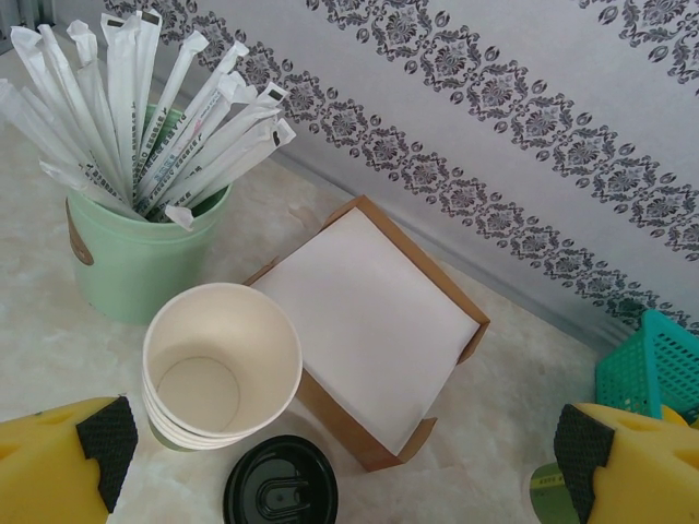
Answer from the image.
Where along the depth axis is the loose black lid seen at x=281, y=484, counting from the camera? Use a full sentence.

The estimated depth of the loose black lid seen at x=281, y=484 from the camera is 34.4 centimetres.

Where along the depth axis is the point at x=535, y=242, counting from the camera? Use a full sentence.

The estimated depth of the point at x=535, y=242 from the camera is 57.7 centimetres.

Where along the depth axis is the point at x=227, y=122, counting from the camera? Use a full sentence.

The estimated depth of the point at x=227, y=122 from the camera is 29.5 centimetres.

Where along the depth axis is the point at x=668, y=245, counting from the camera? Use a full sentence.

The estimated depth of the point at x=668, y=245 from the camera is 52.1 centimetres.

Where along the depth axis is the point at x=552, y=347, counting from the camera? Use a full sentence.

The estimated depth of the point at x=552, y=347 from the camera is 59.5 centimetres.

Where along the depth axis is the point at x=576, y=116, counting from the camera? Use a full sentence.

The estimated depth of the point at x=576, y=116 from the camera is 44.2 centimetres.

